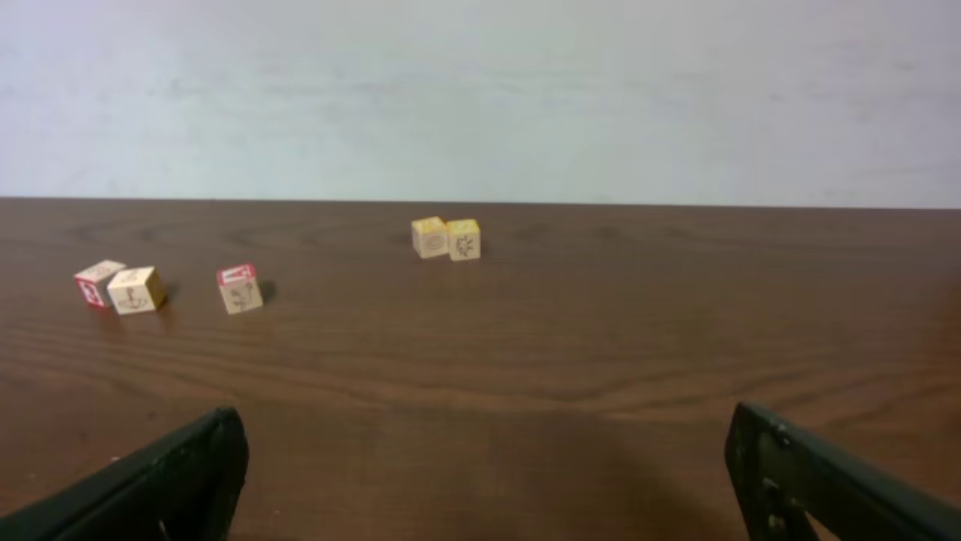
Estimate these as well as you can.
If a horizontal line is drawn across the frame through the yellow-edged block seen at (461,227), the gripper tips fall below it.
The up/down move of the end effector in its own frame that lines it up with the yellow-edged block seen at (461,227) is 9 centimetres down.
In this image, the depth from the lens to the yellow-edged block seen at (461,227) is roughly 48 centimetres.
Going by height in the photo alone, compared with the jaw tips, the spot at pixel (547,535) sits lower.
